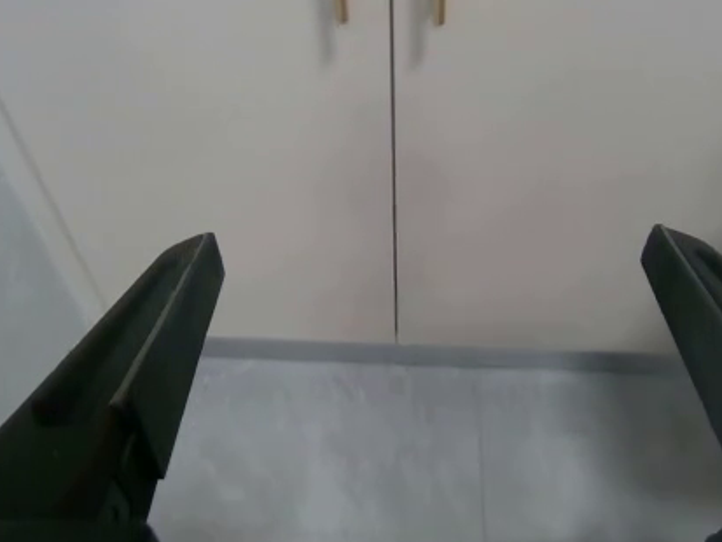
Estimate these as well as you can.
Q1. How far away does the double cabinet doors seen at (395, 128) sit from the point where this was shot? Answer in a sentence.
A1. The scene depth at the double cabinet doors seen at (395, 128) is 0.578 metres.

Q2. Say the depth of the surface at (541, 525). Answer in a sentence.
A2. The surface at (541, 525) lies at roughly 0.736 metres from the camera.

Q3. distance from camera to the surface at (579, 467)? Answer in a sentence.
A3. In camera coordinates, the surface at (579, 467) has a depth of 0.786 metres.

Q4. Tell me how far it is between the double cabinet doors seen at (395, 128) and the surface at (481, 28). Answer in a sentence.
A4. The Euclidean distance from the double cabinet doors seen at (395, 128) to the surface at (481, 28) measures 0.127 metres.

Q5. Which is at less depth: the surface at (194, 51) or the surface at (147, 252)? Answer in a sentence.
A5. Between the surface at (194, 51) and the surface at (147, 252), the one more in the foreground is the surface at (194, 51).

Q6. Please determine how far apart the surface at (481, 390) and the surface at (541, 525) are. Answer in a sentence.
A6. From the surface at (481, 390) to the surface at (541, 525) it is 0.221 metres.

Q7. Along the viewing direction, how far away is the surface at (333, 35)? Answer in a sentence.
A7. In camera coordinates, the surface at (333, 35) has a depth of 0.517 metres.

Q8. How much is the distance from the surface at (147, 252) to the surface at (333, 35)? Answer in a sentence.
A8. A string stretched from the surface at (147, 252) to the surface at (333, 35) would measure 0.375 metres.

